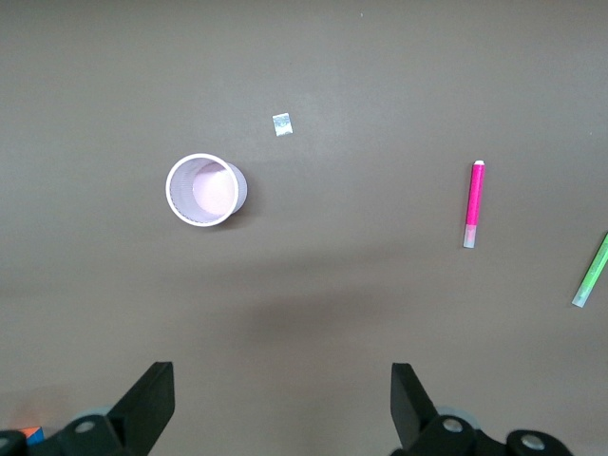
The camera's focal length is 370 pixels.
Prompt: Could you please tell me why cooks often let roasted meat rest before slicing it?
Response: Resting helps the meat keep more of its juices when it is cut.

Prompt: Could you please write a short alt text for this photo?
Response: A robot gripper faces a grey surface with a few small everyday objects scattered on it.

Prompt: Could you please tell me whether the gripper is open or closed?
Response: It is open.

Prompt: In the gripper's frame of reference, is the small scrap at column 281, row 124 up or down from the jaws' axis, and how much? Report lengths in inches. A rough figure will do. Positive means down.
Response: -7

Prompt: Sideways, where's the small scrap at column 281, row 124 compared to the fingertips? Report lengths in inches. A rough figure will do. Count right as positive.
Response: -1

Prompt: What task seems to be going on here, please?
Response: Possibly putting markers into a cup.

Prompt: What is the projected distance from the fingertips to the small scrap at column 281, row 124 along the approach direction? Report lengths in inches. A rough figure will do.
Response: 15

